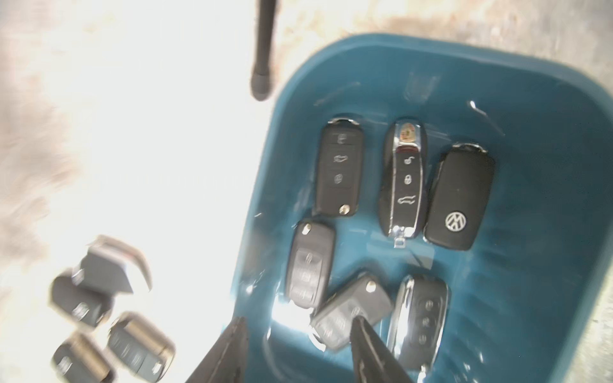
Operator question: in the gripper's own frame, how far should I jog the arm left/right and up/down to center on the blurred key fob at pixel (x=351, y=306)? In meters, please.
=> 0.039 right and 0.053 down
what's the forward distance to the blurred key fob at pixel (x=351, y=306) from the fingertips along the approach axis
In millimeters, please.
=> 51
